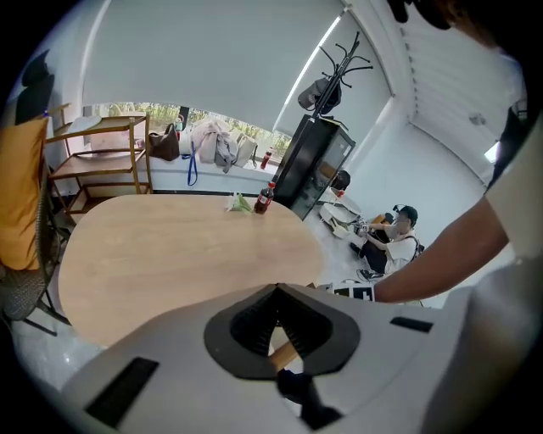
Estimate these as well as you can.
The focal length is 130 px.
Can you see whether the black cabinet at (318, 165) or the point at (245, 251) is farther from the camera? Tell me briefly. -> That's the black cabinet at (318, 165).
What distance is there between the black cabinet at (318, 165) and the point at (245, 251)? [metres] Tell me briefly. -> Straight line: 0.904 metres.
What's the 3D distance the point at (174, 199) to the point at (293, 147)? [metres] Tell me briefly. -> That's roughly 0.856 metres.
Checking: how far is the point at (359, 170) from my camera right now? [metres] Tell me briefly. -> It's roughly 2.087 metres from the lens.
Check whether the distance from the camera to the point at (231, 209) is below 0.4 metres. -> no
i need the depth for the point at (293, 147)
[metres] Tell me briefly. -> I'd estimate 0.896 metres.
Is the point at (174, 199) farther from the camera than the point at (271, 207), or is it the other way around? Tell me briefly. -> The point at (271, 207) is further away.
